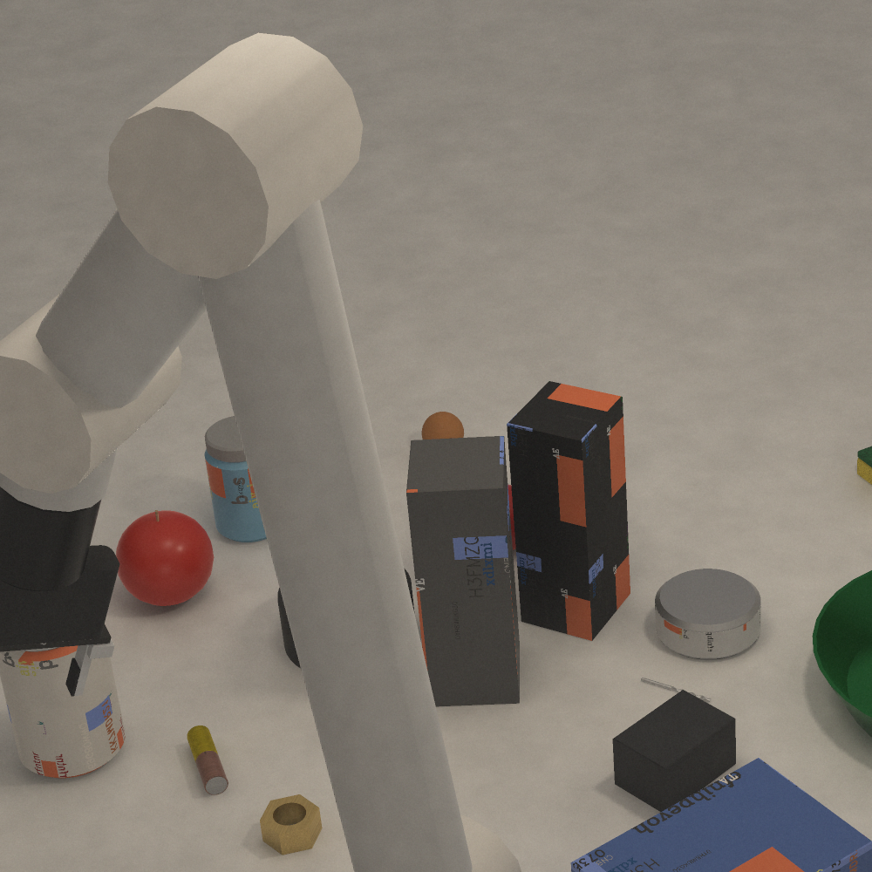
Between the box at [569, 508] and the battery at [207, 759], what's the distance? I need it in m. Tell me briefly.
Roughly 0.34 metres.
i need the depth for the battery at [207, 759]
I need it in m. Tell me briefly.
Depth: 1.63 metres.
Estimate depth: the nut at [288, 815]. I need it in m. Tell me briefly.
1.58 metres, roughly.
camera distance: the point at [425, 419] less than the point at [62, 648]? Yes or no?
no
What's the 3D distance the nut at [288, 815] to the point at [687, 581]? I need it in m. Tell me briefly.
Estimated: 0.39 metres.
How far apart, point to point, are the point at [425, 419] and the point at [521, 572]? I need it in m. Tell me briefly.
Close to 0.35 metres.
